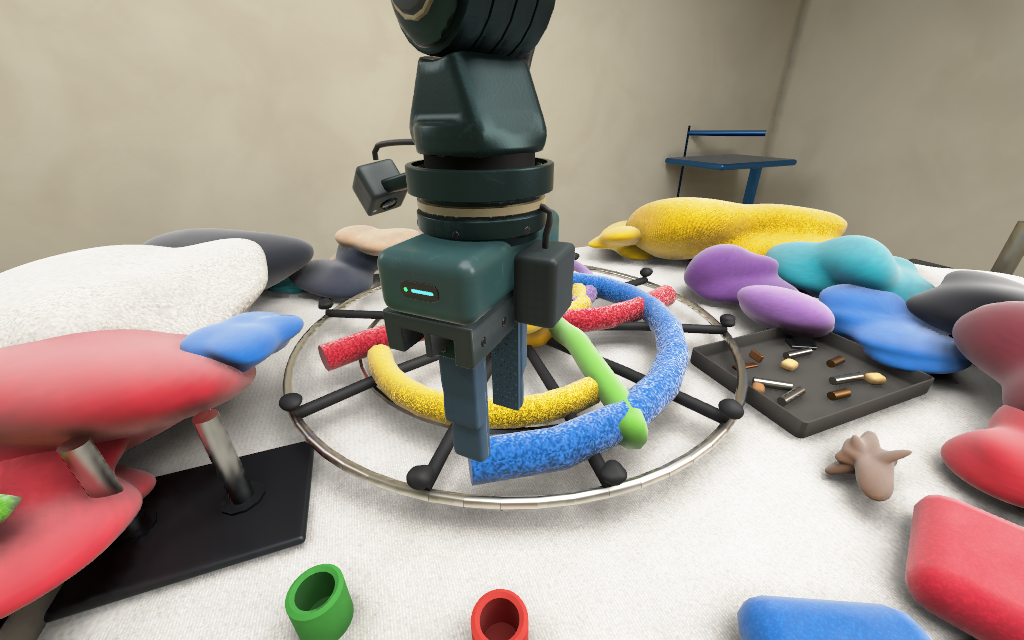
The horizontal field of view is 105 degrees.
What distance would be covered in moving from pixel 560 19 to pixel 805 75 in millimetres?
1440

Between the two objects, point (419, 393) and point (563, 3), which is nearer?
point (419, 393)

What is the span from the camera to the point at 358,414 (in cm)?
68.7

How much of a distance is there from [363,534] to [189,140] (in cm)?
169.3

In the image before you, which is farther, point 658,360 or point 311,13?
point 311,13

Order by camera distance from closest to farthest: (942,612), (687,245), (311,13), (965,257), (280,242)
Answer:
(942,612), (280,242), (687,245), (311,13), (965,257)

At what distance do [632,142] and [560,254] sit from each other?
220.4cm

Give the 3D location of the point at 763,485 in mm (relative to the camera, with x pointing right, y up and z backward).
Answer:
(342, -225, -542)

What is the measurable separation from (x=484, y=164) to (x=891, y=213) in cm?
256.5

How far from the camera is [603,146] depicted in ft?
6.74

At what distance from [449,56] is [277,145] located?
1.79 metres

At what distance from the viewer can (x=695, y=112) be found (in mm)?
2154

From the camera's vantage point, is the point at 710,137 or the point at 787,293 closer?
the point at 787,293

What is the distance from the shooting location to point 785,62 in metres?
2.22

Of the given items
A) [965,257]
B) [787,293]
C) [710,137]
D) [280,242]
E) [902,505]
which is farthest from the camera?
[710,137]

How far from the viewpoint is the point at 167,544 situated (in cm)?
46.8

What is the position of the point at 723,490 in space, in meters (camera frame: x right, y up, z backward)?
(0.284, -0.229, -0.536)

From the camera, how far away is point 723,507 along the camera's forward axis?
51.3 centimetres

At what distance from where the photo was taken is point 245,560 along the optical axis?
456mm

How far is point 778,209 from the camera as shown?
1.21 meters

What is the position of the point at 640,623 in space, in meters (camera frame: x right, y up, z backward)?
(0.128, -0.303, -0.398)

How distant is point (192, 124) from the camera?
1462 millimetres

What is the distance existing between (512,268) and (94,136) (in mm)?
1980
